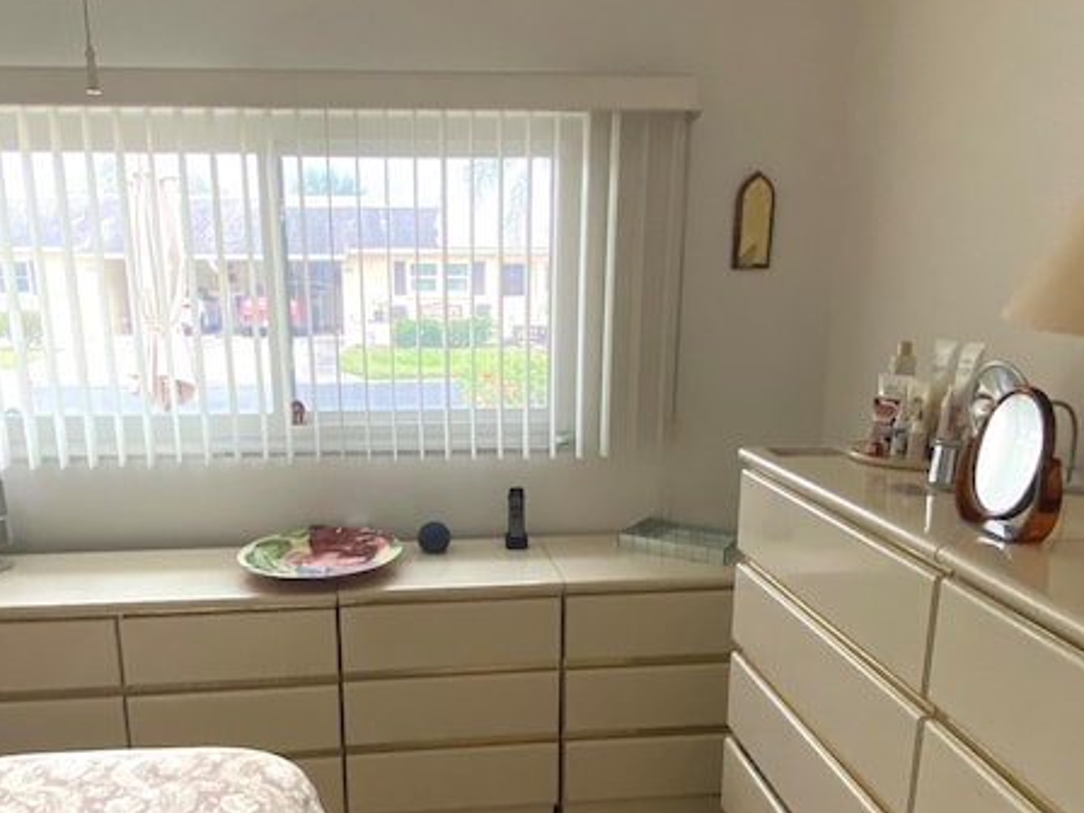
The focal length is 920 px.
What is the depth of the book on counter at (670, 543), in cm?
246.2
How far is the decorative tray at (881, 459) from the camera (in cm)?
168.1
